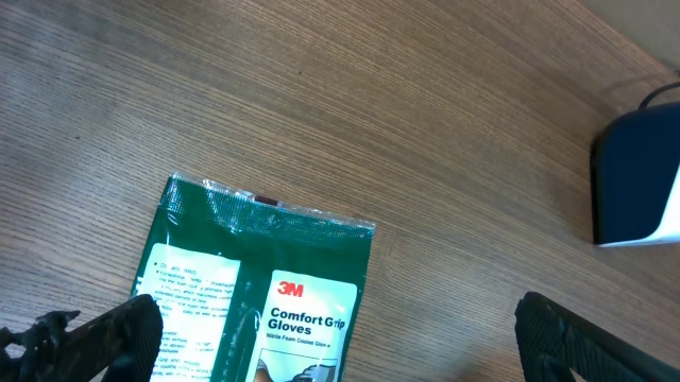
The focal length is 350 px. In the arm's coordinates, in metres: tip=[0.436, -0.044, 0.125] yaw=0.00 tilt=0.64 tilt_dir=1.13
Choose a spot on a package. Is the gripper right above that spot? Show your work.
Package: at (251, 272)
Where the gripper would land: (277, 267)
Gap right in the image ~ -0.016 m
Gap up in the image ~ -0.003 m
Image right, in the arm's axes = (cos(yaw), sin(yaw)) = (cos(0.00), sin(0.00)) = (1.000, 0.000)
Image up, in the arm's axes = (-sin(yaw), cos(yaw)) = (0.000, 1.000)
Move = gap right * image right + gap up * image up = -0.016 * (1.000, 0.000) + (-0.003) * (0.000, 1.000) = (-0.016, -0.003) m
New position = tip + move = (0.436, -0.044) + (-0.016, -0.003) = (0.420, -0.047) m
Distance to move = sqrt((-0.016)**2 + (-0.003)**2) = 0.016 m
Lined up (within 0.02 m)? 0.016 < 0.02, so yes
